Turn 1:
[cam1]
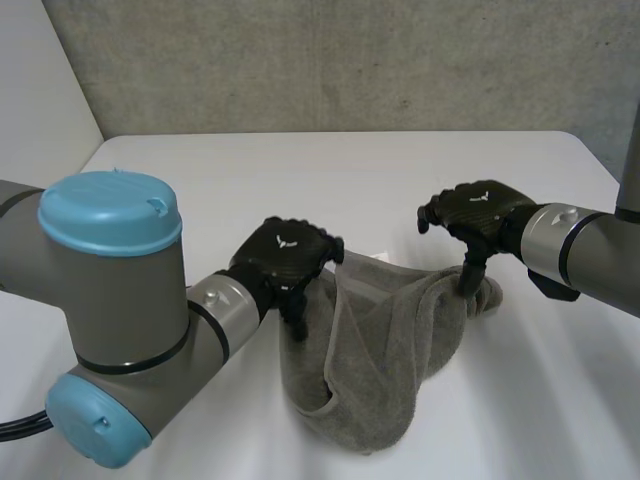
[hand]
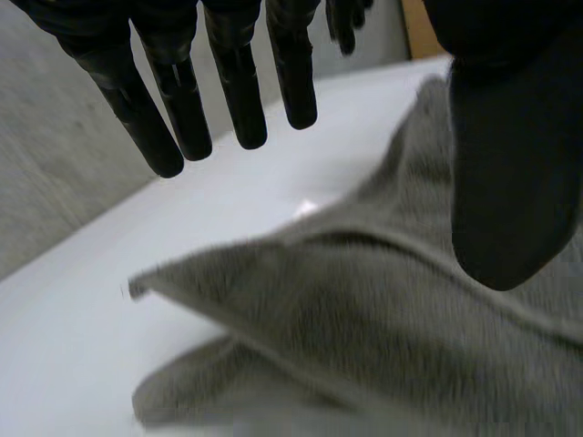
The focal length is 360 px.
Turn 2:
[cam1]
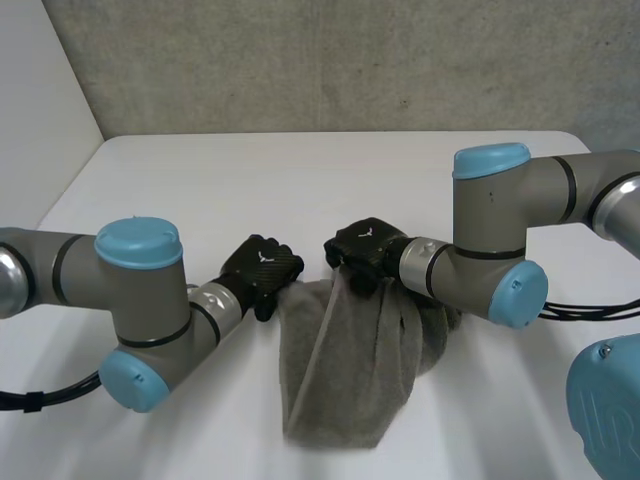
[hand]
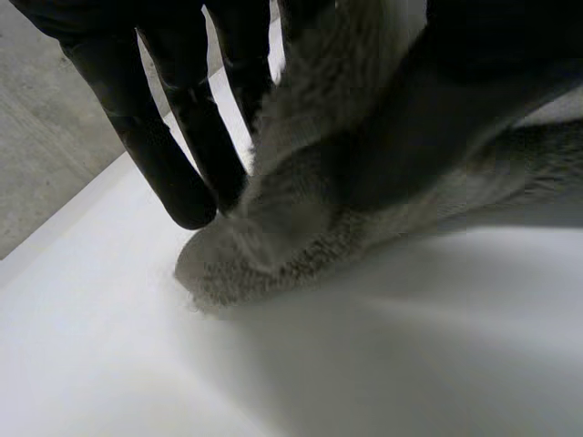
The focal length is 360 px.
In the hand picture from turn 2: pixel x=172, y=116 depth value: 23 inches
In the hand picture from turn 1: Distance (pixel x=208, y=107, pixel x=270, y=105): 7 inches
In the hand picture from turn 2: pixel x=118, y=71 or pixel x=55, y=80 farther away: pixel x=55, y=80
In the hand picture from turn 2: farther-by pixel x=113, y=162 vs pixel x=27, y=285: 10 inches
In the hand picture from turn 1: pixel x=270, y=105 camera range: 35 inches
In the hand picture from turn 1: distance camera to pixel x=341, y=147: 19 inches
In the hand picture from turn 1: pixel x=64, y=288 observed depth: 18 inches
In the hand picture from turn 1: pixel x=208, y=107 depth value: 31 inches
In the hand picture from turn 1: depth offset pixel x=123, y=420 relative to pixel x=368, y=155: -8 inches
